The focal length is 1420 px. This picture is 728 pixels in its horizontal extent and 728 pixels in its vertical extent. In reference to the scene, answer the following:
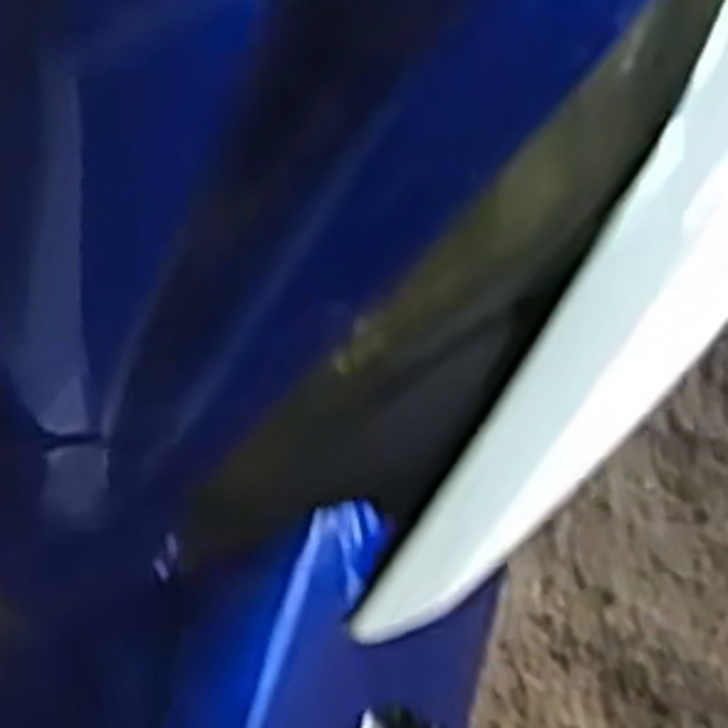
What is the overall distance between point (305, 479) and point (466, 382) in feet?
0.179

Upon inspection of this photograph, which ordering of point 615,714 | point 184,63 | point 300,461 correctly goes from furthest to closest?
point 615,714
point 300,461
point 184,63

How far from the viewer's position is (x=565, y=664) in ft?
3.296

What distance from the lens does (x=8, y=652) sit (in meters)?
0.501

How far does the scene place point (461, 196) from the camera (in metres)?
0.343

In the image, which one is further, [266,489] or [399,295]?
[266,489]

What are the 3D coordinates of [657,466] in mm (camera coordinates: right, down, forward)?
(222, 78, 1059)

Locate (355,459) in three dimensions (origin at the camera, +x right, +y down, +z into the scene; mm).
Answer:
(-2, 28, 411)

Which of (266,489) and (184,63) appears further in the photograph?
(266,489)

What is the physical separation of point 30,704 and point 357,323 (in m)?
0.217

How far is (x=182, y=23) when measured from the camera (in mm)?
363

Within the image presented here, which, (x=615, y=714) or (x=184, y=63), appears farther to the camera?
(x=615, y=714)

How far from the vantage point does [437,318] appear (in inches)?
15.19

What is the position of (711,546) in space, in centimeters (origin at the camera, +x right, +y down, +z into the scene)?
(25.6, 13.4, 102.9)

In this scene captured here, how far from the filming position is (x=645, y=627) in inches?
39.65

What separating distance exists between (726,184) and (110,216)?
18.2cm

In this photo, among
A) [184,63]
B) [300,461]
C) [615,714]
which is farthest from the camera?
[615,714]

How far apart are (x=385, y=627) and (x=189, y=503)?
0.069 metres

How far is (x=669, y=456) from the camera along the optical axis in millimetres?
1061

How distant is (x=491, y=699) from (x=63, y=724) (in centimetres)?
56.0

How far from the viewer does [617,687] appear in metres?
0.995

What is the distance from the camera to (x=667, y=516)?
1.043 meters

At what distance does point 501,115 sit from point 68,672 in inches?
10.61
